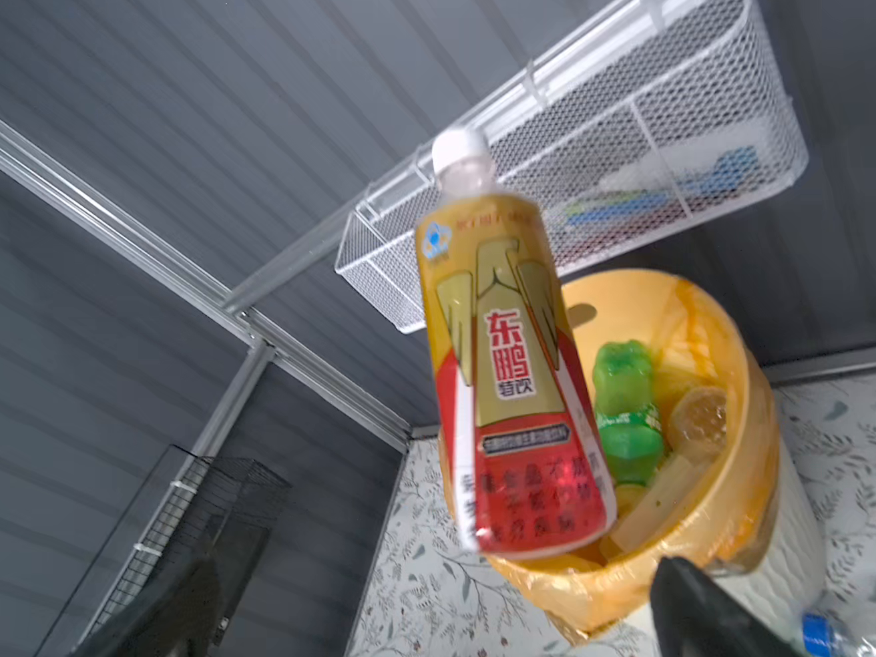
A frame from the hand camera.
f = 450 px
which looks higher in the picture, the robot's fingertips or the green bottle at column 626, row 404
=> the green bottle at column 626, row 404
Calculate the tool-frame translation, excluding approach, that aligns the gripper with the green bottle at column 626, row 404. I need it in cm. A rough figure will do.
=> 18 right; 16 down
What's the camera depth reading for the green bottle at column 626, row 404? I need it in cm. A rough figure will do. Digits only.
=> 41
